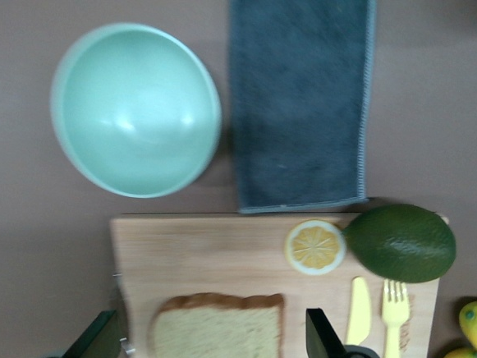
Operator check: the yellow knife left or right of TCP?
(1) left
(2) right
2
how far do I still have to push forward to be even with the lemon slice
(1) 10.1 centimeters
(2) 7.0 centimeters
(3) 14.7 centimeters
3
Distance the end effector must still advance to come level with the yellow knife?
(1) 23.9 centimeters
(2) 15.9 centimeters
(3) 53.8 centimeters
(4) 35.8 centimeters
2
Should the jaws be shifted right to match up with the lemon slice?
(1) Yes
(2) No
1
